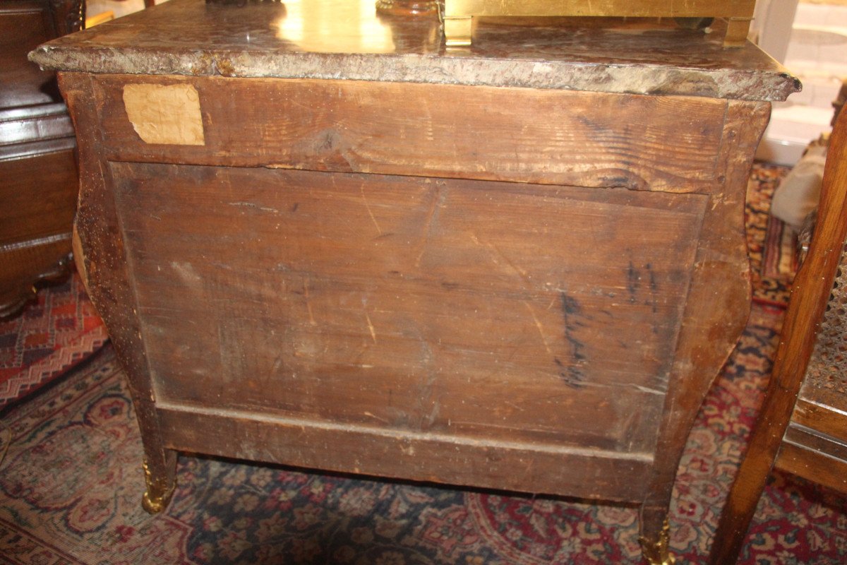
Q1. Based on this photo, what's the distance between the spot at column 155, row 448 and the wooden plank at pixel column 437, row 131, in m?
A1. About 0.726 m.

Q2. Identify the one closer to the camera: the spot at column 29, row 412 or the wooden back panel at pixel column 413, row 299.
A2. The wooden back panel at pixel column 413, row 299, it seems.

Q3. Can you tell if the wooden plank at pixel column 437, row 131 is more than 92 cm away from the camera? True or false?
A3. true

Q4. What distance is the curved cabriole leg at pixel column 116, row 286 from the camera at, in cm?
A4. About 157.1 cm.

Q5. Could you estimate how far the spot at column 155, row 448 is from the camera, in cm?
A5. Maybe 172.3 cm.

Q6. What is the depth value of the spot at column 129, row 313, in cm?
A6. Looks like 159.1 cm.

